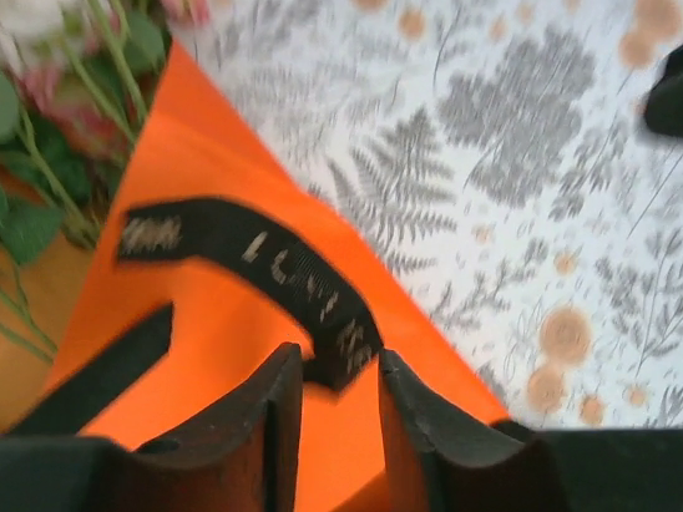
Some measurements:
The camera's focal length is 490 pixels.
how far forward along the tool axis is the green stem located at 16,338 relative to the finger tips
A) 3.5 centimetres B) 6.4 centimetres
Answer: B) 6.4 centimetres
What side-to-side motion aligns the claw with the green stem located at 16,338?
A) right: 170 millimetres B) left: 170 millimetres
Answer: B) left: 170 millimetres
